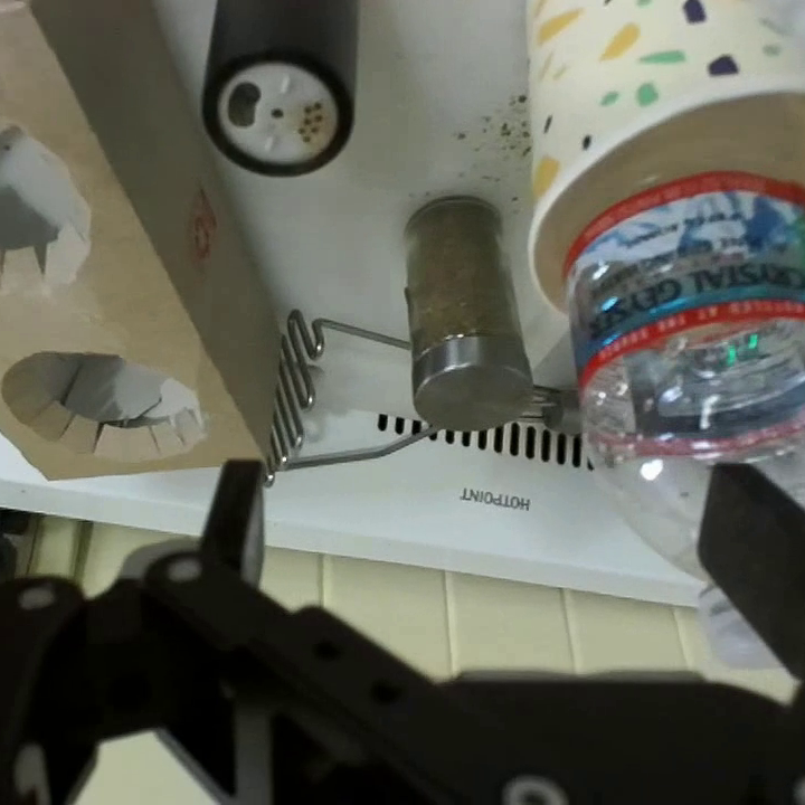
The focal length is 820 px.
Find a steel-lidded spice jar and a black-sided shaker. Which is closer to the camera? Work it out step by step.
Steel-lidded spice jar: at (463, 301), depth: about 30.8 cm
Black-sided shaker: at (278, 111), depth: about 20.2 cm
Comparison: 20.2 < 30.8
Answer: black-sided shaker
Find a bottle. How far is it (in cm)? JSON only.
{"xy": [722, 301], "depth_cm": 16.7}
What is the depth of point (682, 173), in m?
0.19
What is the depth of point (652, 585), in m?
0.52
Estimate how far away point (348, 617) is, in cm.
50.0
